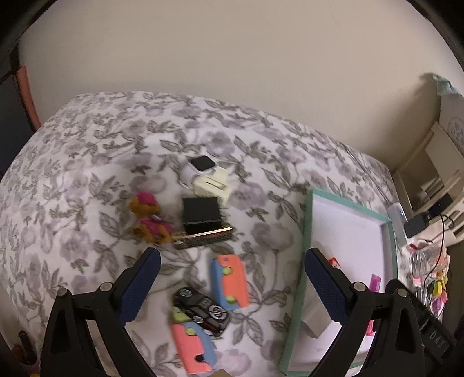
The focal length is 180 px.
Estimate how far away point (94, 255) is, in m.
0.195
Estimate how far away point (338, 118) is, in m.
0.406
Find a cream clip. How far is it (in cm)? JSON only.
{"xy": [212, 187], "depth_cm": 25.3}
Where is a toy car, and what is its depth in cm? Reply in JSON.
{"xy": [203, 309], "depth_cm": 16.3}
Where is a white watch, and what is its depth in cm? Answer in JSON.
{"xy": [200, 165], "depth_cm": 25.2}
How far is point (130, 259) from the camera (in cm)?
20.6
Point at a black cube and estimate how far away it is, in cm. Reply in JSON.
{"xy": [201, 214], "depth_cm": 23.1}
